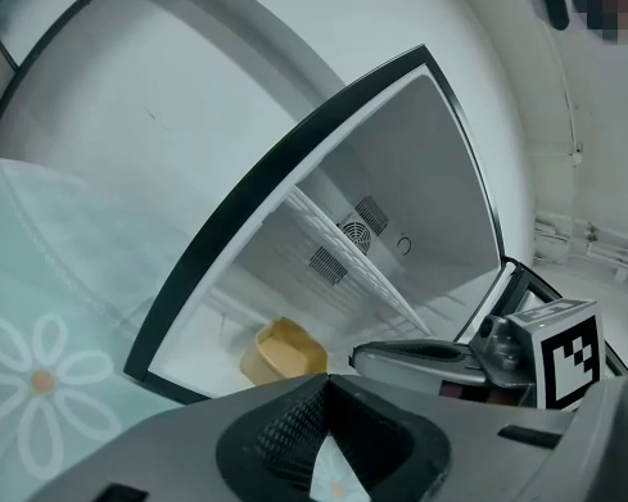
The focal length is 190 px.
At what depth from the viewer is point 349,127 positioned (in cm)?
14.7

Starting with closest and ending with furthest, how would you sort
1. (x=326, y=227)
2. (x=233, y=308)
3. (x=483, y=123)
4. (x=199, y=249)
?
(x=199, y=249) → (x=326, y=227) → (x=233, y=308) → (x=483, y=123)

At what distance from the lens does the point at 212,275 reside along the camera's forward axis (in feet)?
0.459

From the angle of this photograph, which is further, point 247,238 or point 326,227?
point 326,227

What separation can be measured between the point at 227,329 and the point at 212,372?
0.094 meters

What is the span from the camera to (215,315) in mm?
278

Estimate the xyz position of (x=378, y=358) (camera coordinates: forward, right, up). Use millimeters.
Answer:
(127, 48, -81)

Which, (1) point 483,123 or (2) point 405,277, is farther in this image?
(1) point 483,123

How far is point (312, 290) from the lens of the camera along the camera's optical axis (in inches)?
15.94

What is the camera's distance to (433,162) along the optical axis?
0.247 m

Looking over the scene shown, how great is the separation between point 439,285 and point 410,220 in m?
0.160

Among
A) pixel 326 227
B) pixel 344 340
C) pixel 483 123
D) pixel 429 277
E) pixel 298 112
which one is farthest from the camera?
pixel 483 123

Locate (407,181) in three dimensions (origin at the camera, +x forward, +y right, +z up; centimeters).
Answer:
(32.0, 16.6, 12.9)

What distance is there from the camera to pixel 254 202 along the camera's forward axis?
5.45 inches

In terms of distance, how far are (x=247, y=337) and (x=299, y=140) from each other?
0.290m

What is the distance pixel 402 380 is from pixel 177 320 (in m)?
0.181

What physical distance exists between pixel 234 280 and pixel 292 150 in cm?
27.6

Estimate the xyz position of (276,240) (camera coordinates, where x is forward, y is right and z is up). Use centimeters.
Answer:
(35.8, -6.9, 1.9)

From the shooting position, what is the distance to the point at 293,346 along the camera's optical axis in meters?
0.344

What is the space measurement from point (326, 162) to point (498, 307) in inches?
16.18

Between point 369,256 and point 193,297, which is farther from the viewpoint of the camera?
point 369,256

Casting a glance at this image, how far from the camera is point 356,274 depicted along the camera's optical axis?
428 mm

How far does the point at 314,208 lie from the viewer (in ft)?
0.615
